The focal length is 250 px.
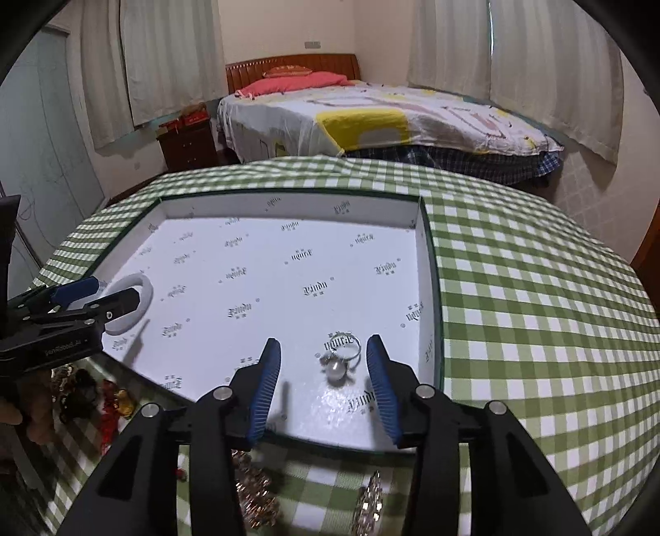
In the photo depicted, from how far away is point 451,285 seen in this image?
185mm

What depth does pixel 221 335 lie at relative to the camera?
0.17 m

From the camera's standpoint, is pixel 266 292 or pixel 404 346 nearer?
pixel 404 346

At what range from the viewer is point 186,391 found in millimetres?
138

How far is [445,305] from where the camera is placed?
6.82 inches

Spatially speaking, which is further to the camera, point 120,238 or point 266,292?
point 120,238

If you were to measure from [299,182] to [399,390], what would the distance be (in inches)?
11.56

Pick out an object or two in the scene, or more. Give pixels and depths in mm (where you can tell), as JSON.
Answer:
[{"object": "pearl ring", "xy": [338, 363]}, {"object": "bed", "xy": [371, 120], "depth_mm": 441}, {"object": "box floor", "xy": [289, 289], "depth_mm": 193}, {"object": "sparkly strip", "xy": [369, 507]}, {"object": "nightstand", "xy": [188, 142], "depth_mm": 1625}]

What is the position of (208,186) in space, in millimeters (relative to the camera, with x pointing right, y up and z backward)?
(-180, 153, -353)

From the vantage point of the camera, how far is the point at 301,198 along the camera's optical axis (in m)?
0.25

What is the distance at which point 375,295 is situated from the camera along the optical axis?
18.3cm

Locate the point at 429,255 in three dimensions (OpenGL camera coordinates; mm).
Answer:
(77, 20, -170)

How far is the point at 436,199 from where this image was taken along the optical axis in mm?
267

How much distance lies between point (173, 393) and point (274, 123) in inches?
27.62

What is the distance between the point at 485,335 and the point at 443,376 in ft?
0.26

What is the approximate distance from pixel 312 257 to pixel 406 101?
821 millimetres

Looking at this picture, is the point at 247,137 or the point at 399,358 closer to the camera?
the point at 399,358

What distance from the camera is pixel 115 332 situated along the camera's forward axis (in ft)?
0.56
